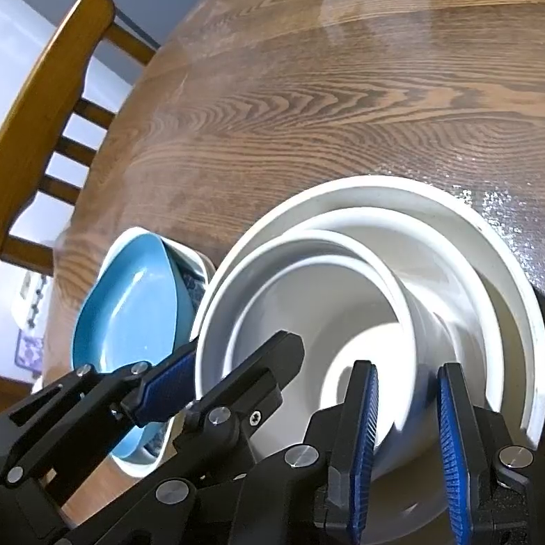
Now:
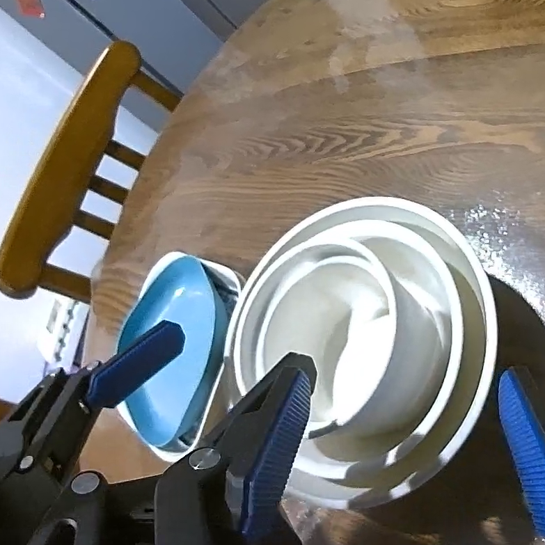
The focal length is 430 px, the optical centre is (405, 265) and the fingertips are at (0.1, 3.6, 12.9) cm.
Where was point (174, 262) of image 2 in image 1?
[135, 240]
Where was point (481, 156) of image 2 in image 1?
[505, 127]
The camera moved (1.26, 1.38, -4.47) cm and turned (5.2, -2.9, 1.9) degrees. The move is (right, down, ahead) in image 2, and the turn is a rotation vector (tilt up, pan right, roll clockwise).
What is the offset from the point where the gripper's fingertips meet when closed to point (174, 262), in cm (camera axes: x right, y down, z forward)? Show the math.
In image 1: (135, 240)
Lens distortion: too large to triangulate
Depth by eye ≈ 29.8 cm
Right of the camera ≈ -17.9 cm
Down from the camera ≈ -0.2 cm
From the fingertips = (right, down, depth) - fingertips = (-17.9, -0.2, 29.8) - (0.1, 3.6, 12.9) = (-18.0, -3.8, 16.9) cm
Between the fingers? no
